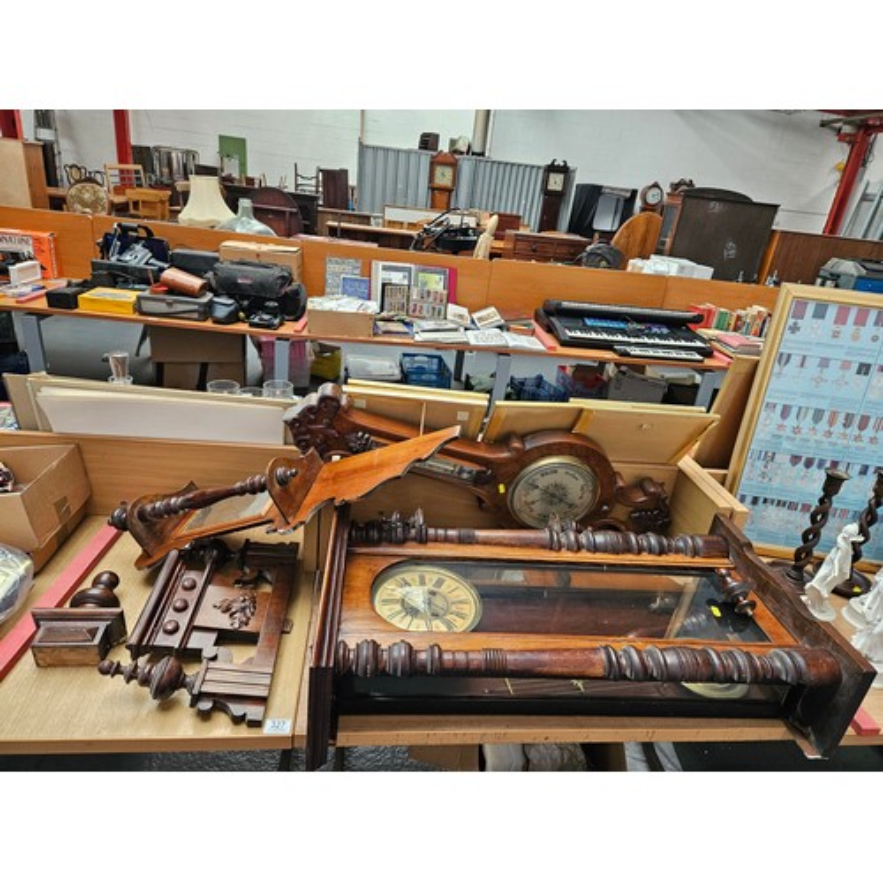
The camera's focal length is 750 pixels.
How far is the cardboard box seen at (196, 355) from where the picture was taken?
It's about 314.5 cm away.
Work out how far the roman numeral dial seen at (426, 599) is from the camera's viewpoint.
Looks like 144.3 cm.
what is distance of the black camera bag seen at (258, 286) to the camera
I'd estimate 287.2 cm.
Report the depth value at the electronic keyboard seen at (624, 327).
The depth is 309.5 cm.
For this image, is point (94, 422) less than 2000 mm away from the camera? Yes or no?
Yes.
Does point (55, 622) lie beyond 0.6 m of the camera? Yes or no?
Yes.
